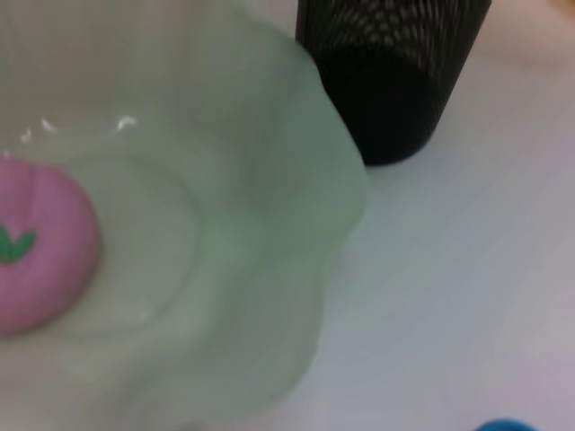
[request] distance camera the plate at x=270, y=270
(a) 0.24 m (b) 0.03 m (c) 0.06 m (d) 0.13 m
[reply] a
[request] Tell me the distance between the camera and the spot at pixel x=204, y=199.
(a) 0.38 m (b) 0.27 m
[reply] b
[request] How far away from the viewer does the peach at x=40, y=256 sit?
(a) 0.22 m (b) 0.05 m (c) 0.11 m (d) 0.44 m
[reply] a
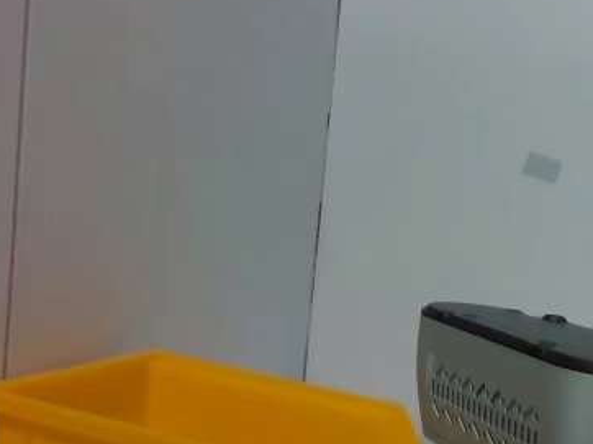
[request] distance camera the spot at pixel x=38, y=366
(a) 1.69 m (b) 0.98 m (c) 0.57 m
[reply] c
[request] Tell me the distance between the camera and the spot at pixel x=577, y=240.
(a) 0.19 m (b) 0.40 m (c) 0.81 m
[reply] c
[request] How far away from the viewer does the spot at pixel x=582, y=113 sit?
(a) 0.81 m (b) 1.68 m
[reply] a
